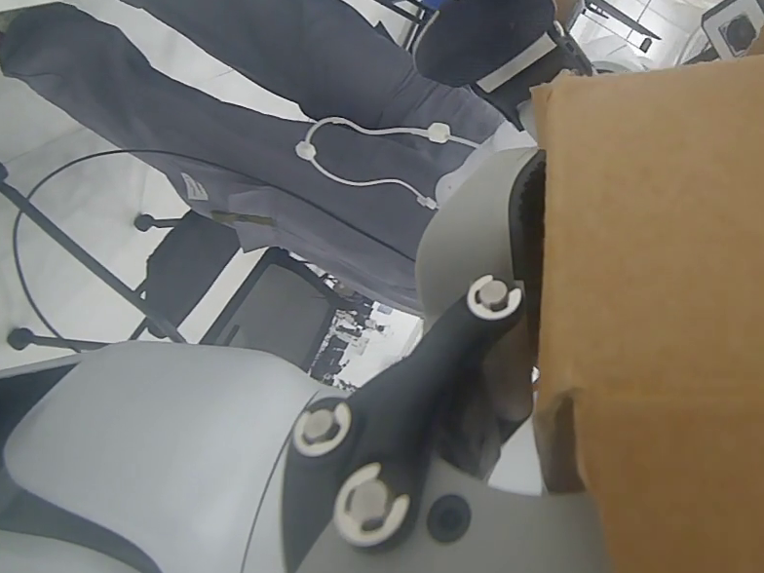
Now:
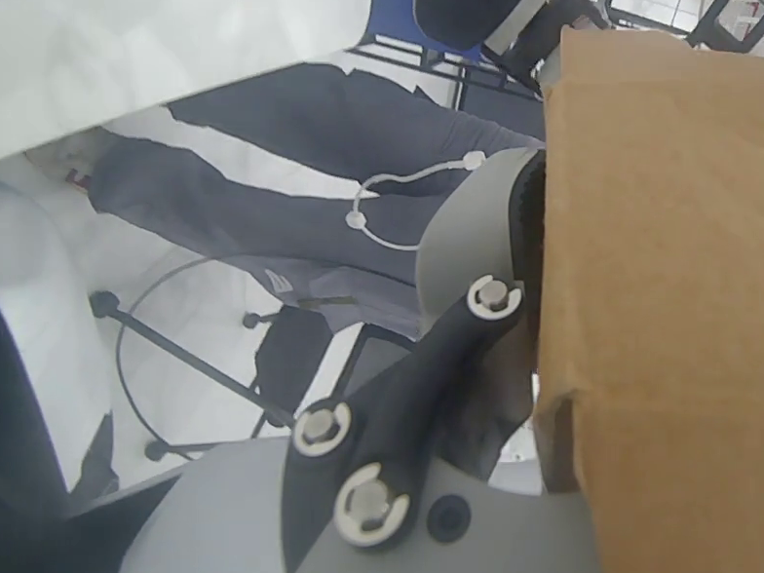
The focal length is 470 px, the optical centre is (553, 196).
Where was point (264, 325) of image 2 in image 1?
[161, 230]
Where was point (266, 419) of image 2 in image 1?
[147, 325]
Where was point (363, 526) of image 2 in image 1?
on the gripper
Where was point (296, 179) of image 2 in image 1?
[224, 82]
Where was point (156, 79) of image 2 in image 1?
out of view
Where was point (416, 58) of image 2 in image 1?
out of view
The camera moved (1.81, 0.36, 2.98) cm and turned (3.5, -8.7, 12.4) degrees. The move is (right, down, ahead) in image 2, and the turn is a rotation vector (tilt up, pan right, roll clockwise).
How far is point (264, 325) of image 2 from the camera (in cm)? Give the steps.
Match in image 1: (161, 230)
Lens distortion: too large to triangulate
Depth ≈ 185.8 cm
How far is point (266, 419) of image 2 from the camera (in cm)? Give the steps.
Match in image 1: (147, 325)
Lens distortion: too large to triangulate
Depth ≈ 131.6 cm
